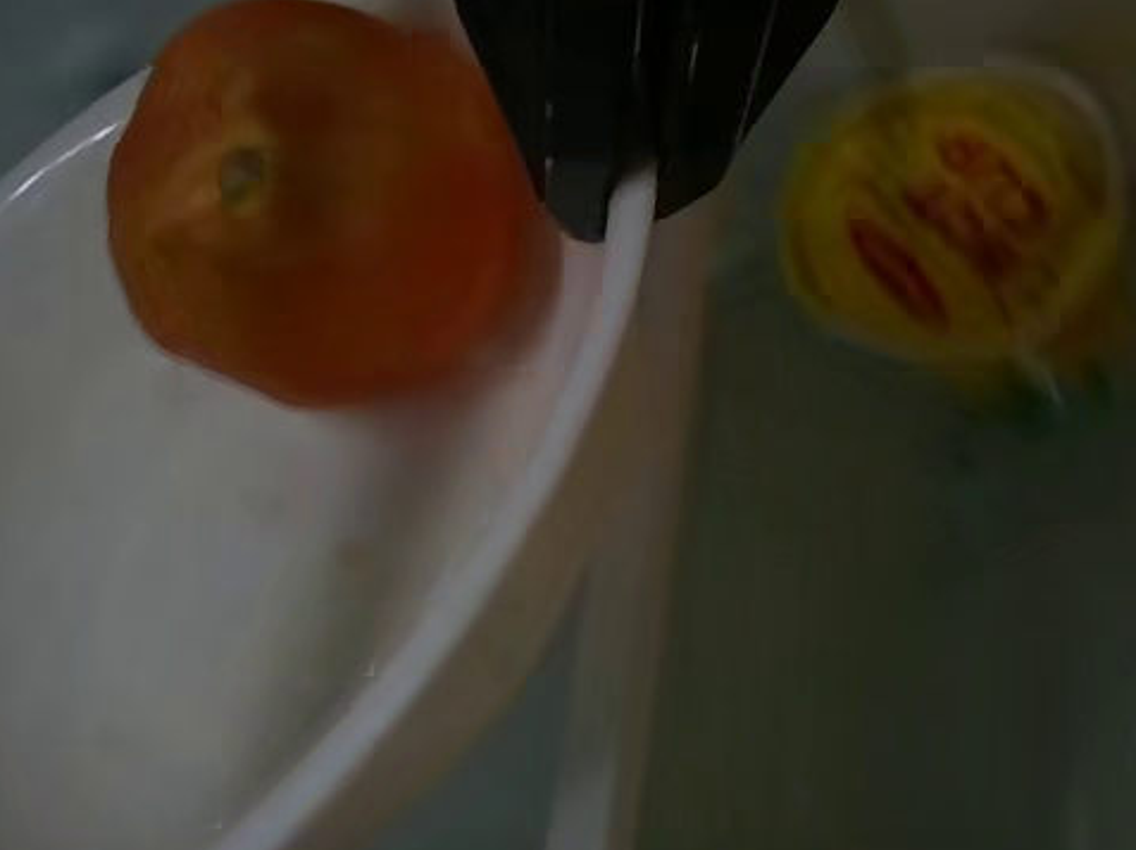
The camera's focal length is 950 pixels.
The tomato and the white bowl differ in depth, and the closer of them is the tomato.
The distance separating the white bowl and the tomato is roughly ninety-four millimetres.
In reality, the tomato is fifty-eight millimetres wide.
